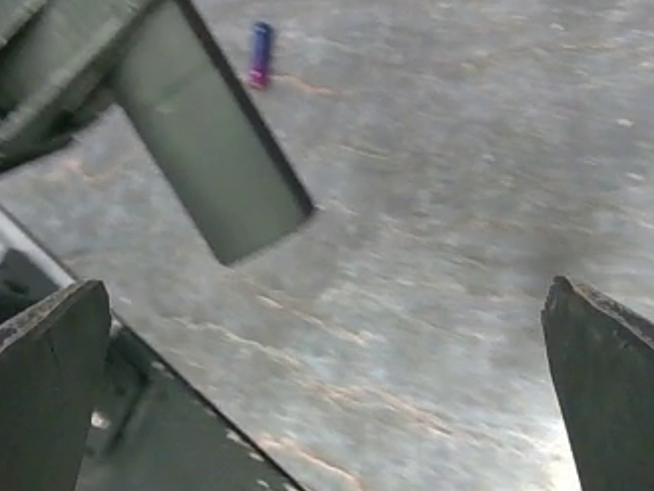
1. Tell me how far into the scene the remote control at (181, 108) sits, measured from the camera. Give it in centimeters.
23.1
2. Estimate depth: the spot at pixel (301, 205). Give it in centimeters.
23.5
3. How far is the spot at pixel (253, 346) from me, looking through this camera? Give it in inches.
16.6
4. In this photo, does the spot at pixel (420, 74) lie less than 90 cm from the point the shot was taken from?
yes
